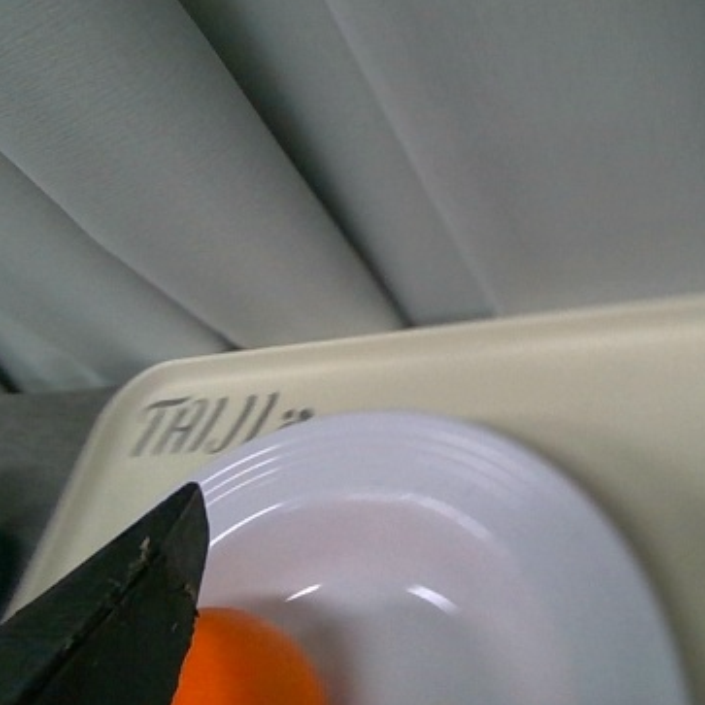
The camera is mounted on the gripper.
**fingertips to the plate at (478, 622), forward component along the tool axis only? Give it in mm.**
approximately 93 millimetres

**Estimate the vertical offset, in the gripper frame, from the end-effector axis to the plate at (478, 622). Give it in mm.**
down by 136 millimetres

